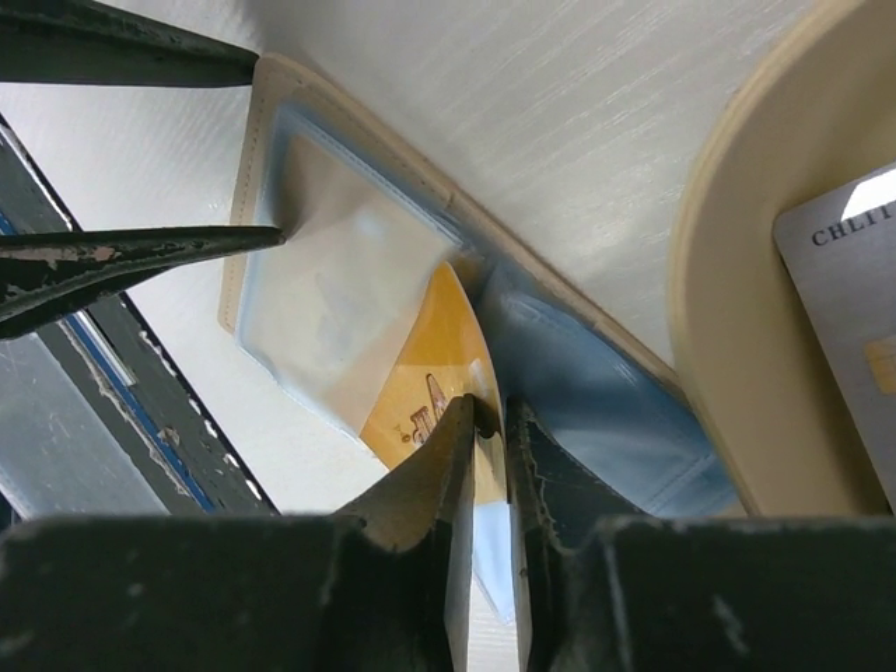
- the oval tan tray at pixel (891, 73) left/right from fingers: 5.4 cm to the right.
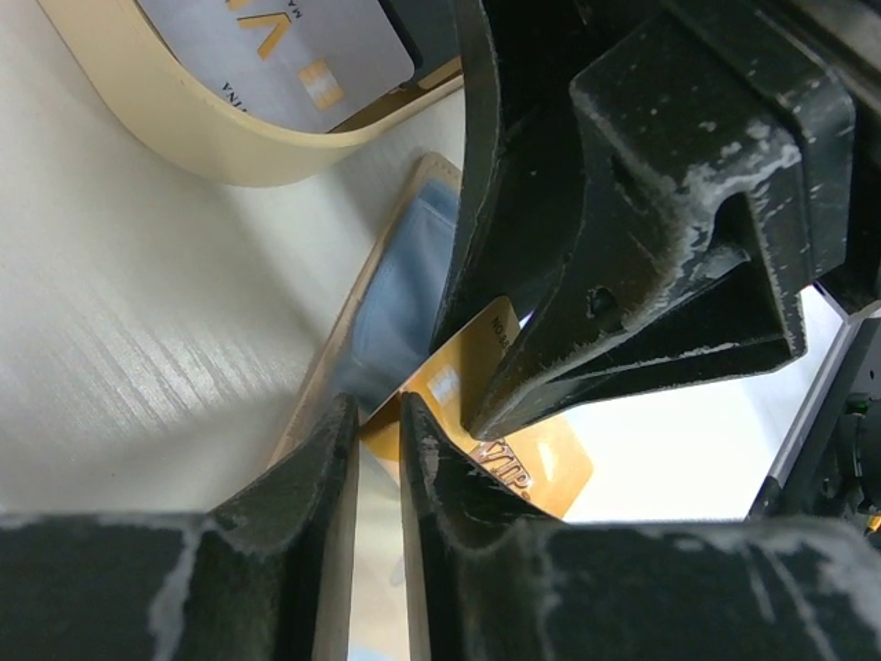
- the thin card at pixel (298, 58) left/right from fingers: 2.0 cm to the left.
